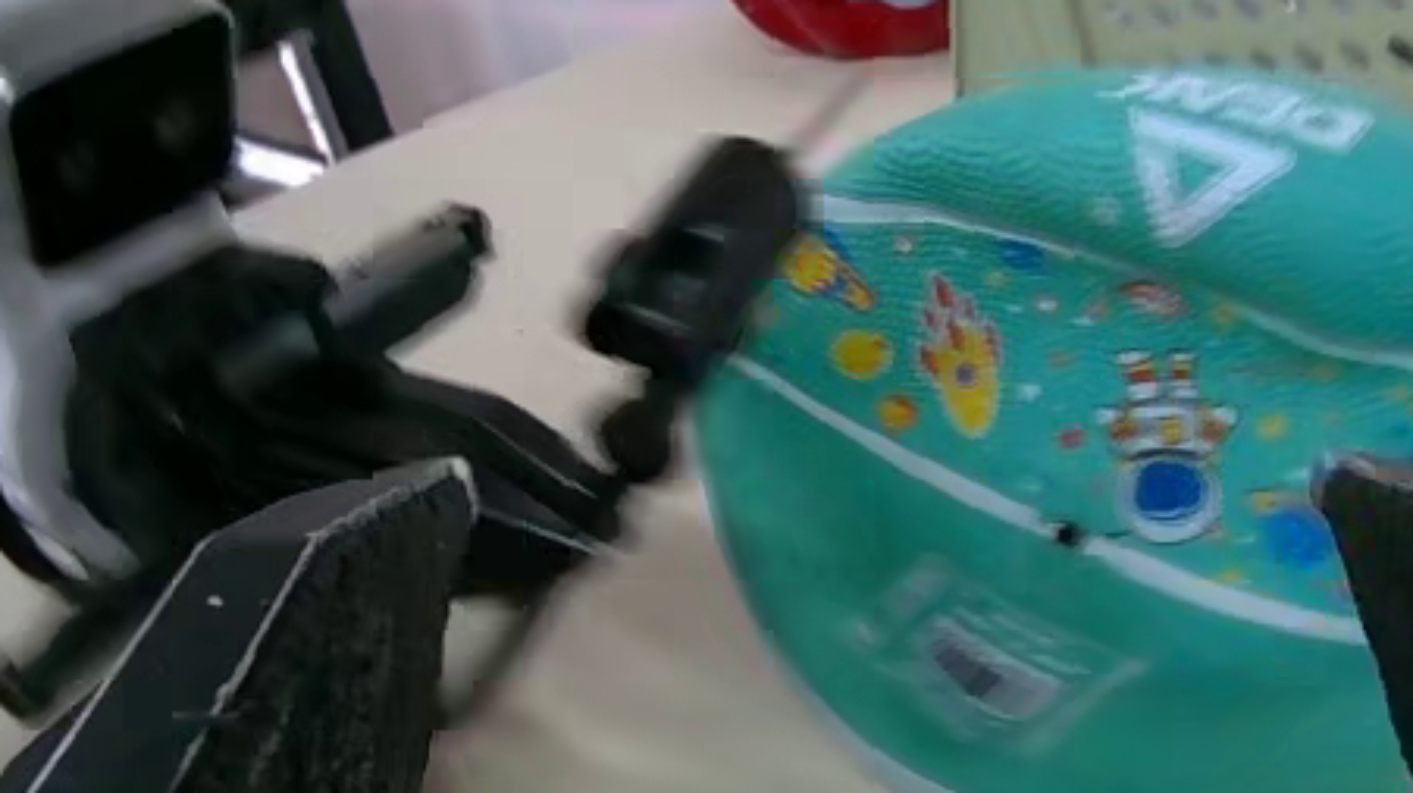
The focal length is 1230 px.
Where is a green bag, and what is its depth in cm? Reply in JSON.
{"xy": [1076, 327], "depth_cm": 25.0}
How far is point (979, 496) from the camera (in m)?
0.25
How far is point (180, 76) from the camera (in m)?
0.20
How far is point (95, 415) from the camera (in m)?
0.21
